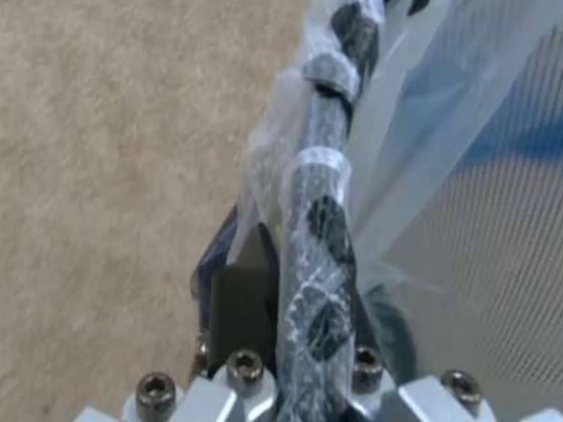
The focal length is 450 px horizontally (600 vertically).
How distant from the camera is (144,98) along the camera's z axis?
520 mm

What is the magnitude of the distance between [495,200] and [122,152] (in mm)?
384

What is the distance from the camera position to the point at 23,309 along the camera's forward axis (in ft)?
1.316

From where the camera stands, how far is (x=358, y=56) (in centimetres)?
12.3

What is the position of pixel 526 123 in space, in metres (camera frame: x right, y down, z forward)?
(0.108, -0.028, 0.213)

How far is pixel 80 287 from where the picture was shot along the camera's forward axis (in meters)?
0.425

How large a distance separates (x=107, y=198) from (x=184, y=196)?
0.083 metres

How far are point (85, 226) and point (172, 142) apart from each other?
12.2 cm

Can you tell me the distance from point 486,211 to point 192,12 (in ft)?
1.483

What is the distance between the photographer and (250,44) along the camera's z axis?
0.587 m

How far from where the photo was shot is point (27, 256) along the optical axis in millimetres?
419

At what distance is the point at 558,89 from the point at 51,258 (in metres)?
0.419

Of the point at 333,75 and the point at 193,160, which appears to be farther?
the point at 193,160

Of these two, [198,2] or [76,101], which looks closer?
[76,101]

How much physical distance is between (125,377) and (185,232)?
132 millimetres

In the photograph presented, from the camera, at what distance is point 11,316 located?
1.298ft

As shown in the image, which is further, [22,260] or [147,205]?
[147,205]

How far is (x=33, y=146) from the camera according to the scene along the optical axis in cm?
46.0

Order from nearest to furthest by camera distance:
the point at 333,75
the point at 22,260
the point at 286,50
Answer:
the point at 333,75 < the point at 22,260 < the point at 286,50

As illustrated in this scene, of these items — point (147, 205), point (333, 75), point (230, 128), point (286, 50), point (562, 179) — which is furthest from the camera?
point (286, 50)

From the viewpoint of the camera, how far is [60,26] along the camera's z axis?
519 millimetres

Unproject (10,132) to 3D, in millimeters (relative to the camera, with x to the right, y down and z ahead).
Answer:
(-291, -64, 457)

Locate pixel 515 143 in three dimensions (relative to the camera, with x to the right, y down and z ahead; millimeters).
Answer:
(106, -22, 219)
